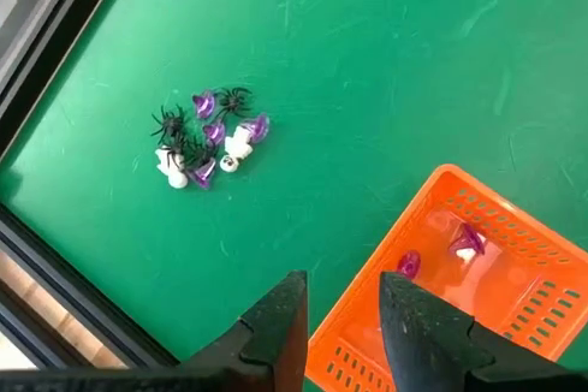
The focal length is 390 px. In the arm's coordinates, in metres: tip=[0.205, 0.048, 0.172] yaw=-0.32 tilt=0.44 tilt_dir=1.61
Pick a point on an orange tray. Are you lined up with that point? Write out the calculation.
Orange tray: pixel (486, 283)
Going straight down, the gripper lands at: (364, 260)
Gap right in the picture ≈ 0.085 m
Gap up in the picture ≈ -0.014 m
Picture right, in the arm's axes = (cos(yaw), sin(yaw)) = (cos(-0.32), sin(-0.32)) = (0.949, -0.315)
Picture up, in the arm's axes = (-sin(yaw), cos(yaw)) = (0.315, 0.949)
Move = gap right * picture right + gap up * picture up = 0.085 * (0.949, -0.315) + (-0.014) * (0.315, 0.949) = (0.076, -0.040) m
New position = tip + move = (0.205, 0.048) + (0.076, -0.040) = (0.281, 0.008) m
Distance to move = sqrt(0.076^2 + (-0.040)^2) = 0.086 m
Lined up (within 0.02 m)? 0.086 >= 0.02, so no
